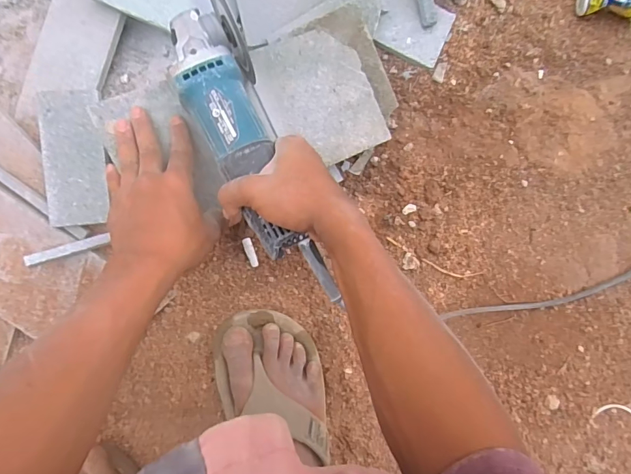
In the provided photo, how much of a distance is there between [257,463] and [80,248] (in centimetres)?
44.4

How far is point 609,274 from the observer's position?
0.533m

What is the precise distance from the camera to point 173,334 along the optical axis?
1.741 feet

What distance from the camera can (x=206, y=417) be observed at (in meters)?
0.515

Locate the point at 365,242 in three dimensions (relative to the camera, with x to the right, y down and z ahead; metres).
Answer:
(0.041, 0.005, 0.329)

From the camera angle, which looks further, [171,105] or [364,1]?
[364,1]

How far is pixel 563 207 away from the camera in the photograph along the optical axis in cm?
54.6

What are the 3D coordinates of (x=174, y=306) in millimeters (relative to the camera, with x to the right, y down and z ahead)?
(-174, 87, 525)

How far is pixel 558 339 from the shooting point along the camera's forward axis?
0.542m

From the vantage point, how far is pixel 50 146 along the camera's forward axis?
1.584 feet

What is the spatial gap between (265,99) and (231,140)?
0.372ft

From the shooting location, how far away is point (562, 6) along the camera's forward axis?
60.0cm

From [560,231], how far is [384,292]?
36.9cm

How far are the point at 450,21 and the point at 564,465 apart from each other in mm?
616

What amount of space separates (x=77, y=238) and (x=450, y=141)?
483 millimetres

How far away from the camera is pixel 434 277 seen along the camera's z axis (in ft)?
1.790

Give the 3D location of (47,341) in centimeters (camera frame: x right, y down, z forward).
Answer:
(-17.6, 6.9, 28.4)

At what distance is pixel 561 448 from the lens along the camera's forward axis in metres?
0.531

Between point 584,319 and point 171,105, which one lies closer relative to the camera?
point 171,105

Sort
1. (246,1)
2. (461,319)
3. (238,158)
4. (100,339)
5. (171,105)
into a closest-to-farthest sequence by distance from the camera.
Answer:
(100,339)
(238,158)
(171,105)
(246,1)
(461,319)

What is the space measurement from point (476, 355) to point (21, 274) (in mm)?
575

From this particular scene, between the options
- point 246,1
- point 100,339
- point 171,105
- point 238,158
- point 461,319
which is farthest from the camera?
point 461,319

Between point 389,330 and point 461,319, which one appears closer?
point 389,330
